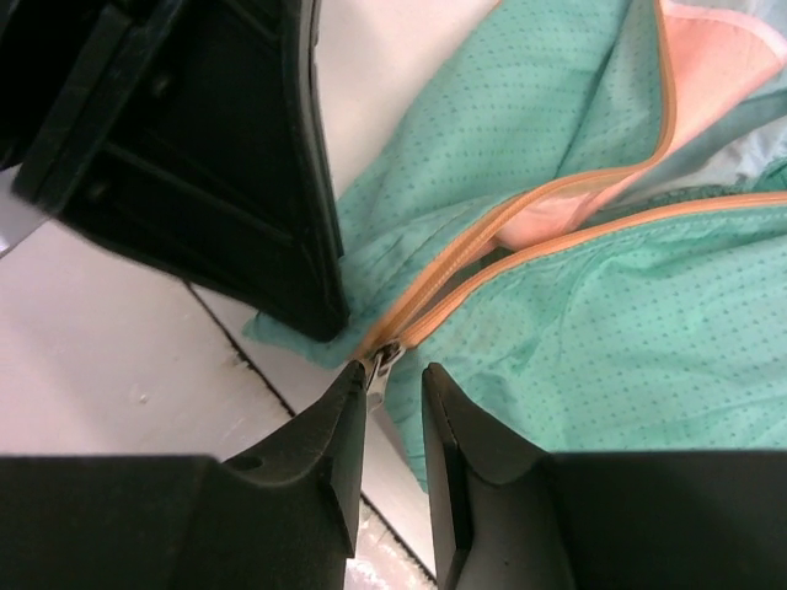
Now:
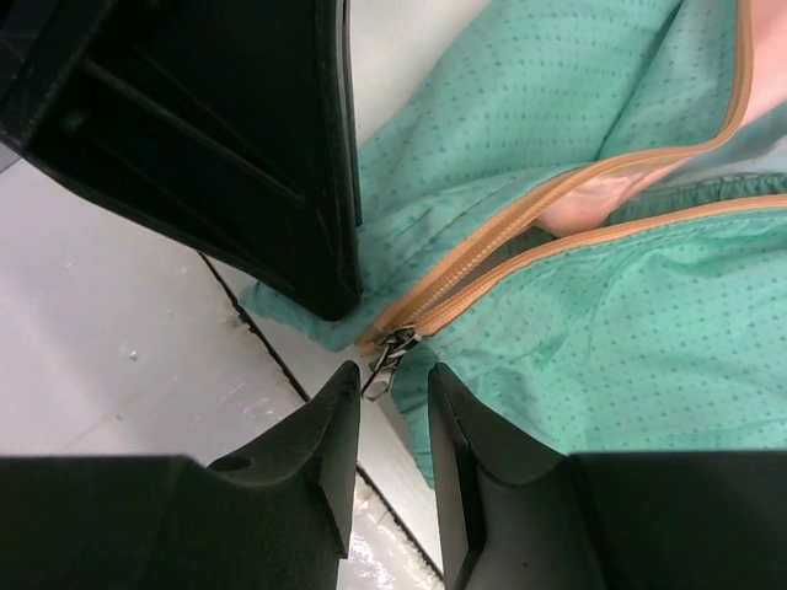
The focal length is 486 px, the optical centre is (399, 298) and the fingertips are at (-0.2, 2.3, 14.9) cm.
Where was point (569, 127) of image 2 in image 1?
[525, 159]
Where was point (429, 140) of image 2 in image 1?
[399, 180]
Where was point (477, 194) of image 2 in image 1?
[441, 220]
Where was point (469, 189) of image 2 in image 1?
[434, 217]
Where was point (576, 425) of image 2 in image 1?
[554, 425]
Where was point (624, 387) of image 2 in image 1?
[594, 386]
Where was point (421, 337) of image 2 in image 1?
[405, 349]
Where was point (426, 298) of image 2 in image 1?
[405, 314]
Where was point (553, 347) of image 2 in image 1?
[527, 351]
